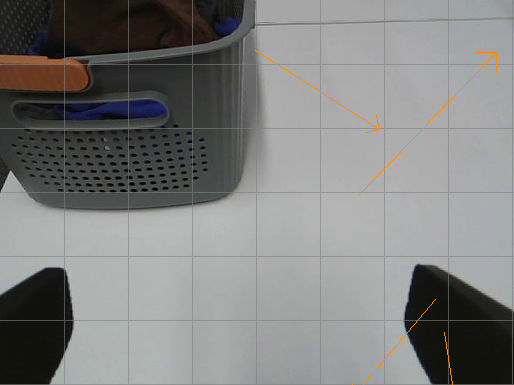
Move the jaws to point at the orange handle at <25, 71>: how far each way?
Left 0.15 meters, up 0.04 meters.

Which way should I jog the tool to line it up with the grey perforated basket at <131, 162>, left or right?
Left.

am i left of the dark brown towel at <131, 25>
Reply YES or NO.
NO.

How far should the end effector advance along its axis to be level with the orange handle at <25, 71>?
0.21 meters.

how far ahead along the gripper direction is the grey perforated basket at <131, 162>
0.27 meters.

